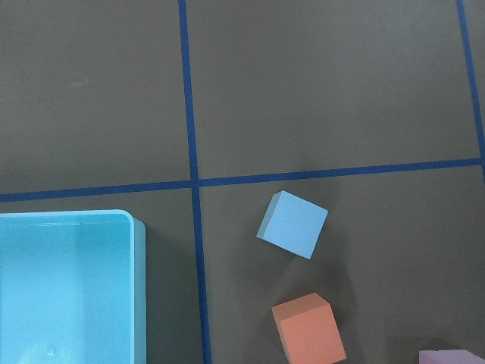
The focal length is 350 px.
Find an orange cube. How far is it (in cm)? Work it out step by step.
Position in the image: (305, 320)
Opposite edges: (282, 341), (335, 324)
Size in pixels = √((335 − 282)² + (341 − 324)²) = 56 px
Real size ≈ 6.2 cm
Depth = focal length × real size / size in pixels = 350 × 6.2 / 56 = 38.8 cm
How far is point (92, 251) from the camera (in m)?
0.438
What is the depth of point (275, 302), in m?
0.448
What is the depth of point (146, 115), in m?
0.462
